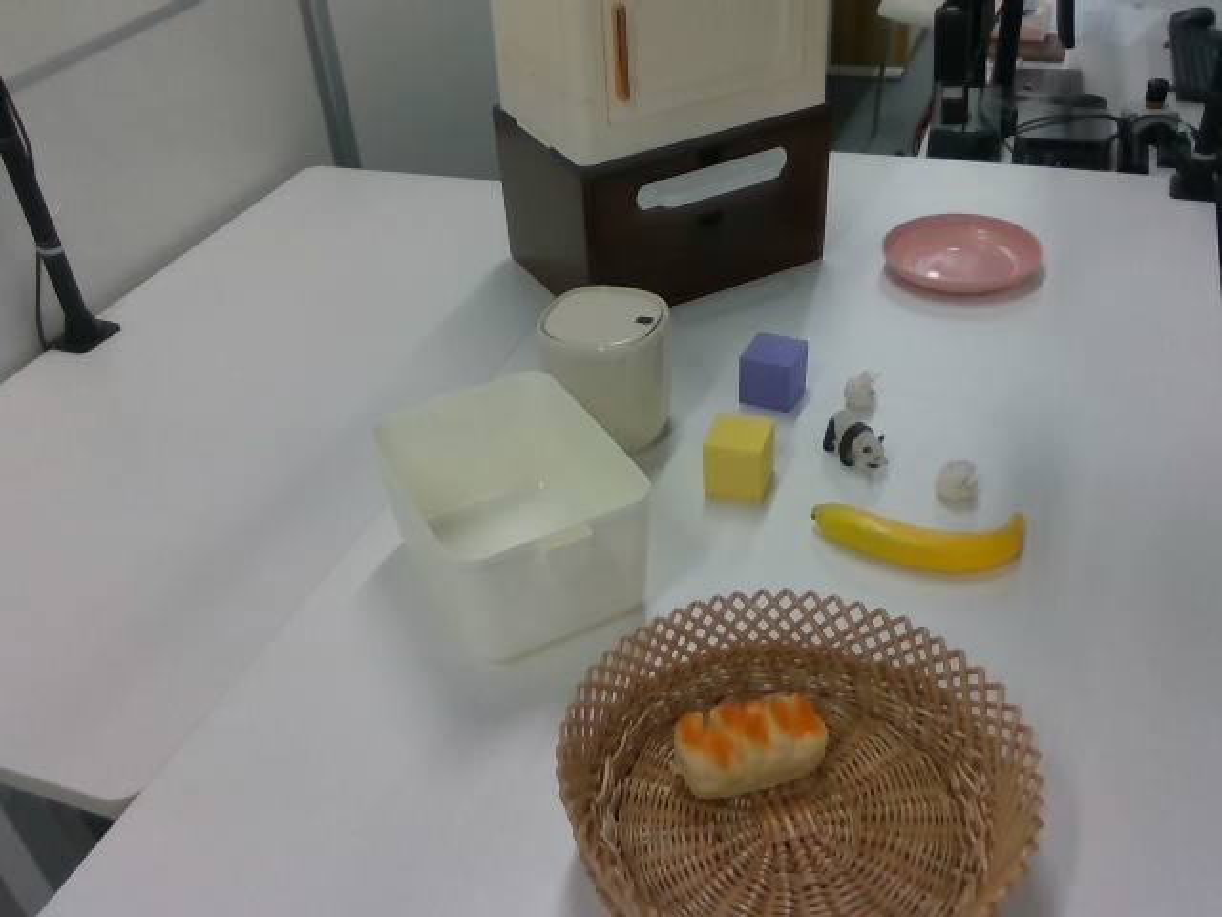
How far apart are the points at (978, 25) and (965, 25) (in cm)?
4.2
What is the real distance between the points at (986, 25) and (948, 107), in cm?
9.7
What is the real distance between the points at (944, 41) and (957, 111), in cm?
6.7
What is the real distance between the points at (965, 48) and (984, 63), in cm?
12.5
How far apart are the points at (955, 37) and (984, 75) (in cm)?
12.6
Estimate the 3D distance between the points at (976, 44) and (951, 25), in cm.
4.1
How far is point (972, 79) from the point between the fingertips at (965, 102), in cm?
4.4
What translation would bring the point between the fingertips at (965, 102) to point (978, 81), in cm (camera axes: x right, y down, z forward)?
2.0, -2.8, 2.7
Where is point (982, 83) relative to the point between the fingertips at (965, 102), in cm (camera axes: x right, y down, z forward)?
2.4, -2.6, 2.6
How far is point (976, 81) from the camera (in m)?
1.078
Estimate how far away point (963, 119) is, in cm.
101.0
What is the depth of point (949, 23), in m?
0.950
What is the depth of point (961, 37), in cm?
95.0
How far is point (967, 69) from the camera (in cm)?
98.0
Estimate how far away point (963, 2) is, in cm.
96.7
